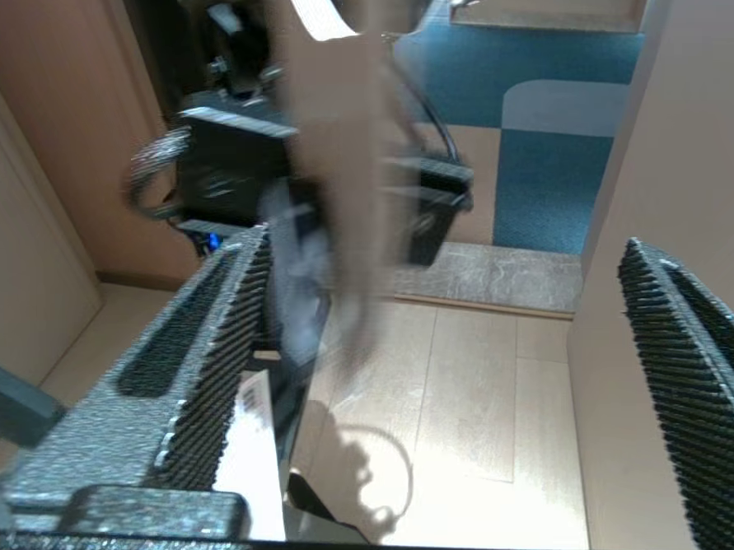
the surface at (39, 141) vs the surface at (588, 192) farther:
the surface at (588, 192)
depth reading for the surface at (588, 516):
0.94m
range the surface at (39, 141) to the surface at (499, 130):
1.44m
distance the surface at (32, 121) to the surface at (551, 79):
1.90m
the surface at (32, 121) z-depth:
1.15m
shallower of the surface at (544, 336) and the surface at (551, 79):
the surface at (544, 336)
